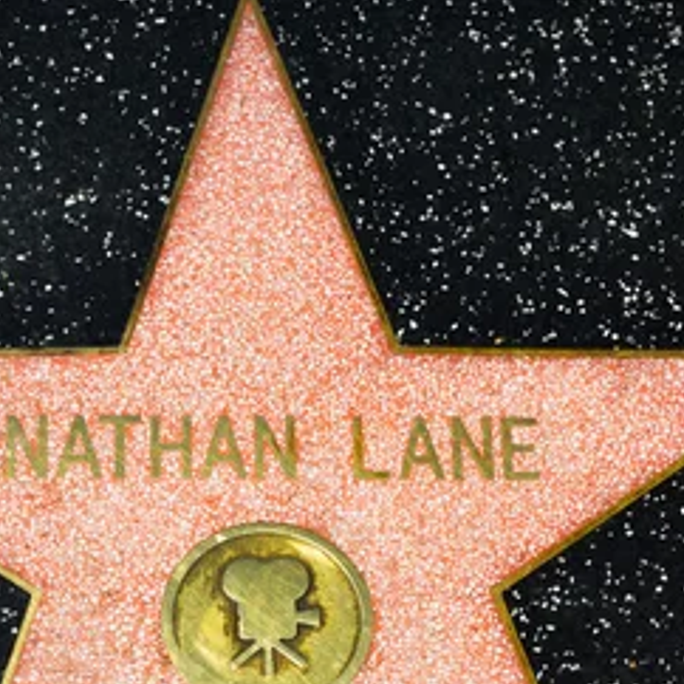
Between the gold inlay ring at <267, 620> and the five-pointed star at <122, 541>, what's the distance, in feet?
0.4
